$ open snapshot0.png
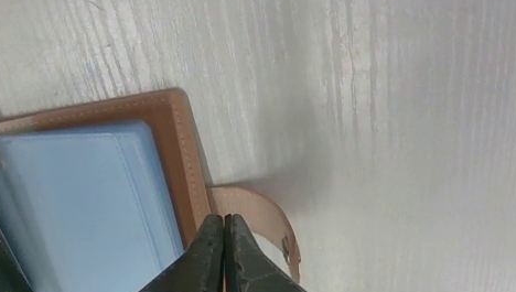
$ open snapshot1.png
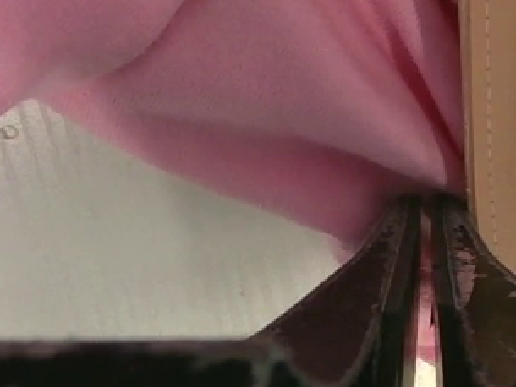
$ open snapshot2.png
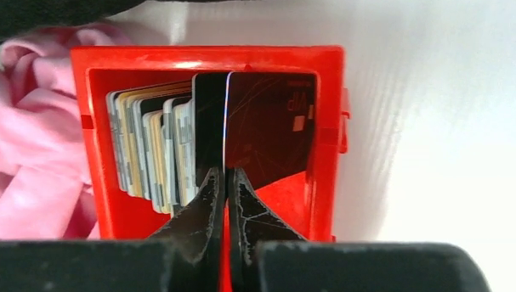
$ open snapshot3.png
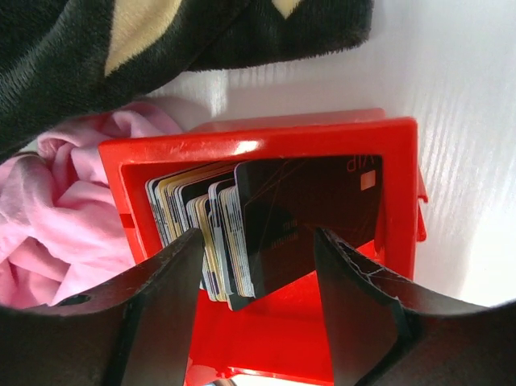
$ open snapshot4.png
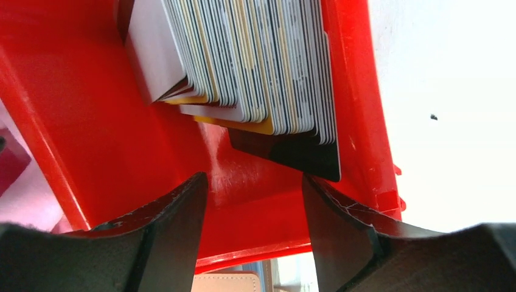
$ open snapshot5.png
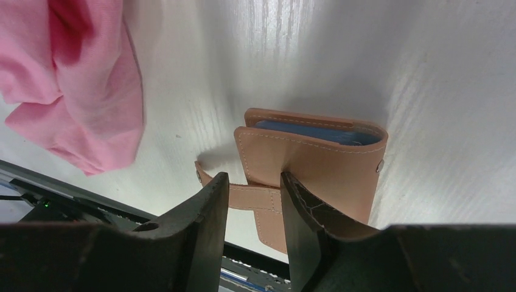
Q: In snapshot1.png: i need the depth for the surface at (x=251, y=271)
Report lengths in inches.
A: about 5.9 inches
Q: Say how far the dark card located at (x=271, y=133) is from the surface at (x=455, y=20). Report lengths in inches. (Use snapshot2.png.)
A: about 4.6 inches
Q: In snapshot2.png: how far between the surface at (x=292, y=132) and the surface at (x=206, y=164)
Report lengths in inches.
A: about 1.7 inches
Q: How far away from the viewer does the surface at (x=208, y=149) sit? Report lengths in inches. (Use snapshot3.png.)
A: about 5.0 inches
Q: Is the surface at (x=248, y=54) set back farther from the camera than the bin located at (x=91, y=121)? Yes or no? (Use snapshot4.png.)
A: no
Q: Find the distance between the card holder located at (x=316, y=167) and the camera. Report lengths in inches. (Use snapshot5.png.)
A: about 5.3 inches
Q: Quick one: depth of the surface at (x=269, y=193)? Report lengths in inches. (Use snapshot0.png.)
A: about 7.4 inches
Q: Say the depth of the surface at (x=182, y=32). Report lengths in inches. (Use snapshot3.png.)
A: about 6.4 inches
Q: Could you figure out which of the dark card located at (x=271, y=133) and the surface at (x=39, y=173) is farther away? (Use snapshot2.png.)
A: the surface at (x=39, y=173)
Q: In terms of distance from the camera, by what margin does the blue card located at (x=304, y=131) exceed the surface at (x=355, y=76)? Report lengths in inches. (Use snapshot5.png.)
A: about 0.9 inches
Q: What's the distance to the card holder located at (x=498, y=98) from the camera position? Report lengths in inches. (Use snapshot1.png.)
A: about 4.7 inches
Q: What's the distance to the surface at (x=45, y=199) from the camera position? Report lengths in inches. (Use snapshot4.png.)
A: about 5.1 inches
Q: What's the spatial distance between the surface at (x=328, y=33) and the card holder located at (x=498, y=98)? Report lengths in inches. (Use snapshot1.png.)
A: about 1.2 inches
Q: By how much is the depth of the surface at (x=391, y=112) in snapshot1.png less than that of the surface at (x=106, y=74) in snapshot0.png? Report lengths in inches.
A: 1.7 inches
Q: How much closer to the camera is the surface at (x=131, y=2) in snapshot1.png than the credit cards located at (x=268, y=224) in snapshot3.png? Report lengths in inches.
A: 1.1 inches
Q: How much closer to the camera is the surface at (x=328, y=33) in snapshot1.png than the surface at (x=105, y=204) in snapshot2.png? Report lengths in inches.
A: 2.6 inches
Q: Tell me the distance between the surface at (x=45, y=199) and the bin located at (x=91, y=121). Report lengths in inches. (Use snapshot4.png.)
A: about 2.0 inches
